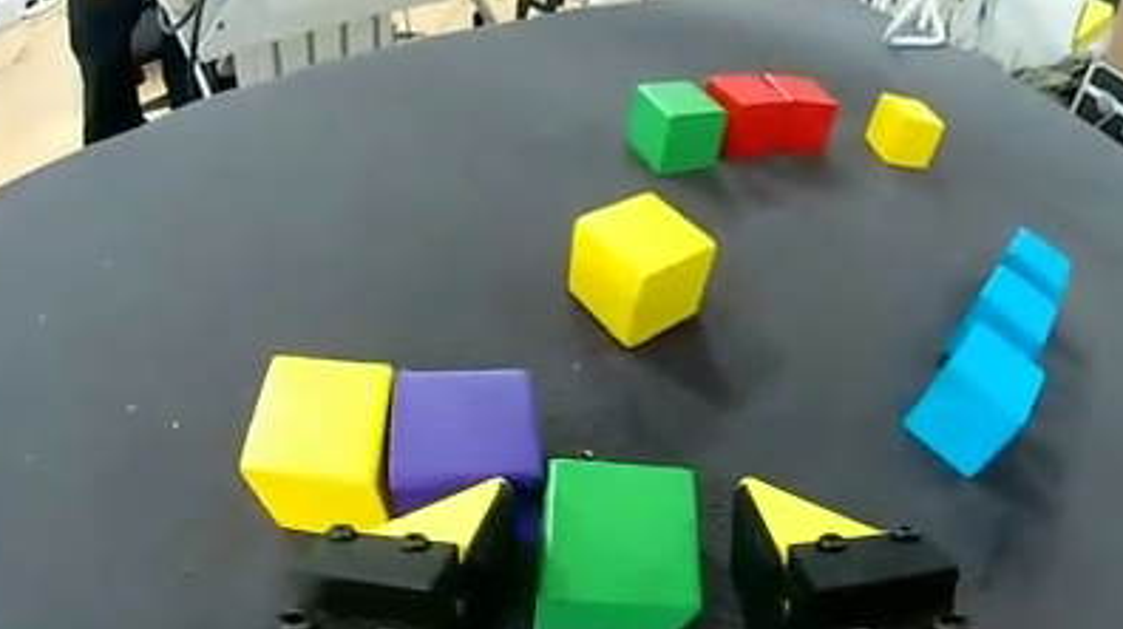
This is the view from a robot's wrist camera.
1. If a scanner read the photo column by column starting from the right, which would it reach first: the small matte blue cube located at x=976, y=406 or the yellow cube located at x=642, y=262?
the small matte blue cube
2. If only the right half of the picture were kept, would the small matte blue cube located at x=976, y=406 be cropped out?
no
3. If the purple cube located at x=466, y=426 were nudged slightly to the right from the camera's view, would the purple cube located at x=466, y=426 and the yellow cube located at x=642, y=262 end up further apart or closer together?
closer together
4. Compared with the green cube located at x=622, y=553, does the small matte blue cube located at x=976, y=406 need the focus ring turned more toward infinity?
yes
5. After exchanging the positions of the green cube located at x=622, y=553 and the yellow cube located at x=642, y=262, would the camera see the yellow cube located at x=642, y=262 as the nearer of the two?
yes
